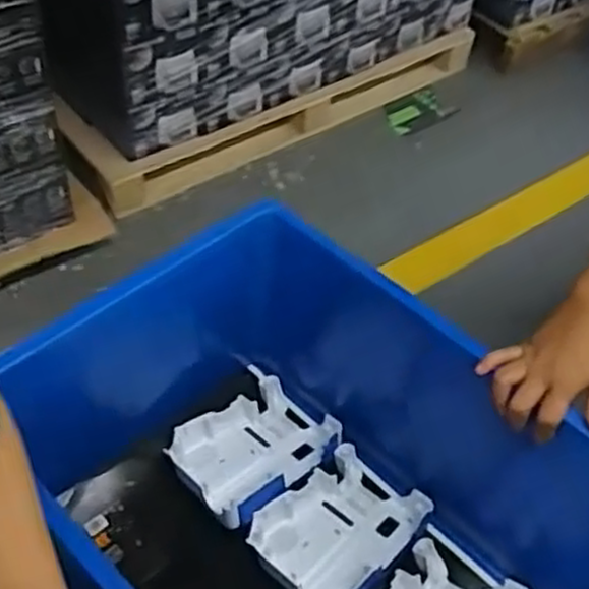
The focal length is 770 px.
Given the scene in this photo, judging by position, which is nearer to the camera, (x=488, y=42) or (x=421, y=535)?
(x=421, y=535)

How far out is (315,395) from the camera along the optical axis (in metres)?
1.088

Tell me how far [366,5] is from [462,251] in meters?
0.653

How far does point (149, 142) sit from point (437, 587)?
1.171 meters

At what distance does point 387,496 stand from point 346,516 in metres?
0.066

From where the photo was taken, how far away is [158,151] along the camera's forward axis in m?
1.754

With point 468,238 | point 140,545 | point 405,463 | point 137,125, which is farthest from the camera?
point 468,238

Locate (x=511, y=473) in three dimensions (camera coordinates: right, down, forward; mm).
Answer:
(267, 221, 951)

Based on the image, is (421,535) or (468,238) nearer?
(421,535)

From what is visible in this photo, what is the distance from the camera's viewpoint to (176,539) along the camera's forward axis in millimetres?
915

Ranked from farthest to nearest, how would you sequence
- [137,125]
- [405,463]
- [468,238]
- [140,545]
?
[468,238]
[137,125]
[405,463]
[140,545]

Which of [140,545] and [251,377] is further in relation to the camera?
[251,377]

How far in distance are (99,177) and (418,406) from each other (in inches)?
36.84

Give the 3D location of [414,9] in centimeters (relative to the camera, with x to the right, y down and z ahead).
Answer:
(31.5, -74.9, 208.4)

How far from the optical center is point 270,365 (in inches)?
43.32

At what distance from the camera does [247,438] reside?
3.276ft

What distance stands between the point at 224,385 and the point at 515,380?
1.490 ft

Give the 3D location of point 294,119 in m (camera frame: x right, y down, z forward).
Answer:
(-0.001, -0.454, 2.028)

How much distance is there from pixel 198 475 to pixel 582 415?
46.3 cm

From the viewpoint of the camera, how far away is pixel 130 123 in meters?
1.638

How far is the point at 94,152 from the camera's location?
1.596 m

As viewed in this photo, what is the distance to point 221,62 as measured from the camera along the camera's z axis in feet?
5.621

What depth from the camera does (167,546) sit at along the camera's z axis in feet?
2.981
